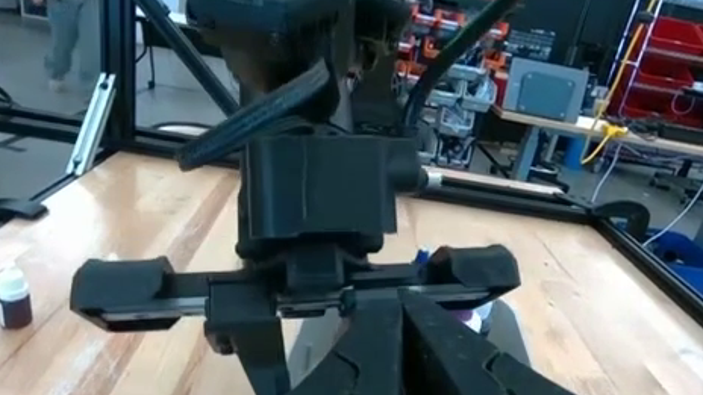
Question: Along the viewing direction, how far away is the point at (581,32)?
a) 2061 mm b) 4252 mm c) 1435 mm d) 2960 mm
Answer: b

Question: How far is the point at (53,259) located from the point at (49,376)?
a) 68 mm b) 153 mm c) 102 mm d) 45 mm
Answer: b

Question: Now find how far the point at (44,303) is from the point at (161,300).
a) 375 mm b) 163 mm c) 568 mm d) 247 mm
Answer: d

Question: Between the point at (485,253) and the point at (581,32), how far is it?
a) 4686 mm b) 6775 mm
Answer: a

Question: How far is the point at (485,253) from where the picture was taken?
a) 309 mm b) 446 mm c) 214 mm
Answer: c

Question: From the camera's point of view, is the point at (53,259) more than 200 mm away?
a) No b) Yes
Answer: b

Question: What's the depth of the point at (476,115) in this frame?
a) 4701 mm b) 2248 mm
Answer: b

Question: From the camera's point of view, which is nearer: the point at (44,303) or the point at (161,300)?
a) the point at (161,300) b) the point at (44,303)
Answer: a

